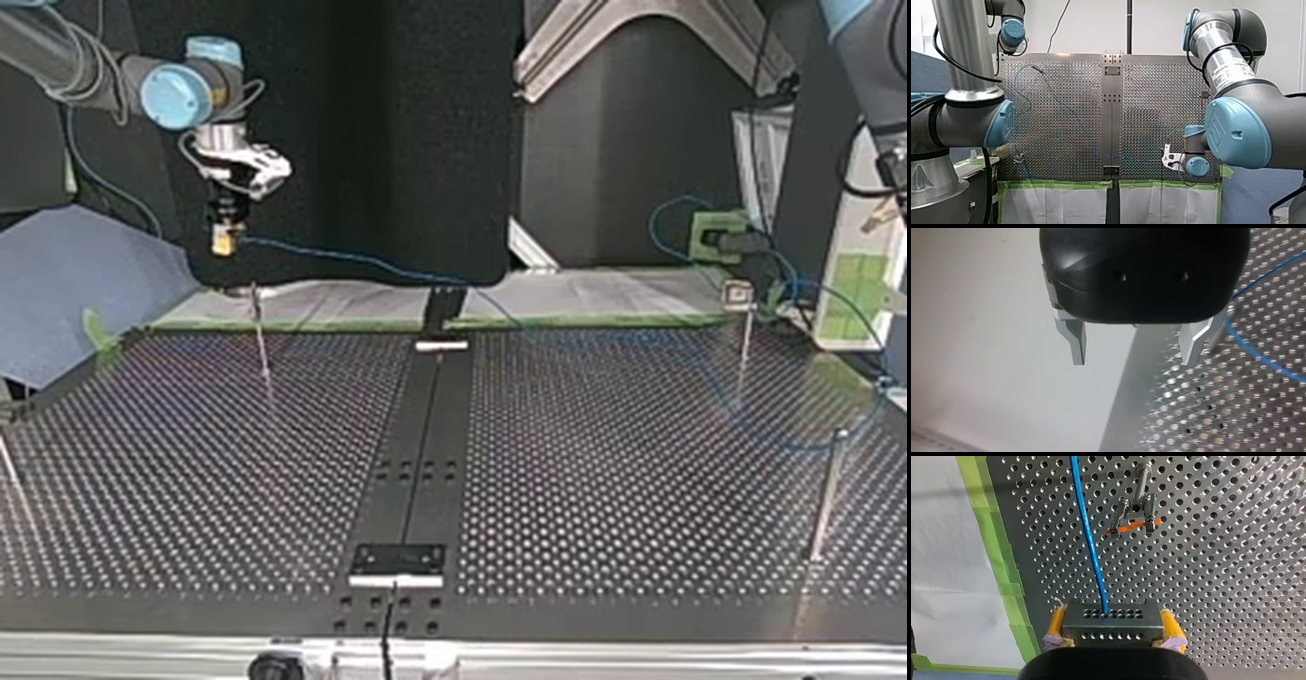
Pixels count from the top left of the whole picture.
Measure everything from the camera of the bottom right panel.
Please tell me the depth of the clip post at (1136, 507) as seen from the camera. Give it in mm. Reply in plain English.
From the viewpoint of this photo, the clip post at (1136, 507) is 233 millimeters away.
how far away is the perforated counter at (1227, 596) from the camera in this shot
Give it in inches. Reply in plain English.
Along the camera's viewing axis, the perforated counter at (1227, 596) is 16.0 inches out.
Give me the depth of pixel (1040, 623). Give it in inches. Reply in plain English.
From the viewpoint of this photo, pixel (1040, 623) is 19.6 inches away.
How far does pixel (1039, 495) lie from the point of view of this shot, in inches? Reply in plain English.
From the lens, pixel (1039, 495) is about 14.4 inches away.
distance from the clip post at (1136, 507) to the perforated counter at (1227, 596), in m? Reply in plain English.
The clip post at (1136, 507) and the perforated counter at (1227, 596) sit about 0.243 meters from each other.
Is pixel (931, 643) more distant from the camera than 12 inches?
yep
